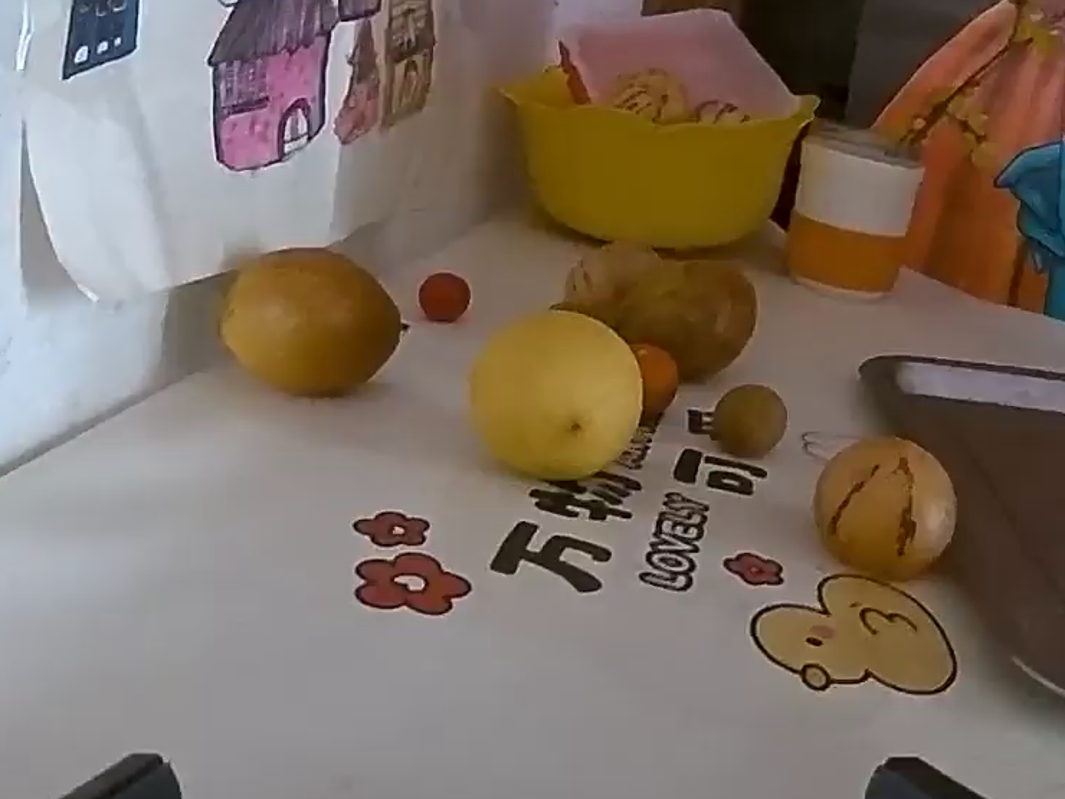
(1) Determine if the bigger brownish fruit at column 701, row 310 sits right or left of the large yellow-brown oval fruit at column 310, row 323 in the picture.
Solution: Right
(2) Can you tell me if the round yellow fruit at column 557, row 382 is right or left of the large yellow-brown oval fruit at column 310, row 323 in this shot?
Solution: Right
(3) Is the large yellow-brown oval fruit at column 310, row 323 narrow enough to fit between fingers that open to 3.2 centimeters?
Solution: No
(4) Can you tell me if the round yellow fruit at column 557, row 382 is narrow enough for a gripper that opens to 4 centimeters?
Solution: No
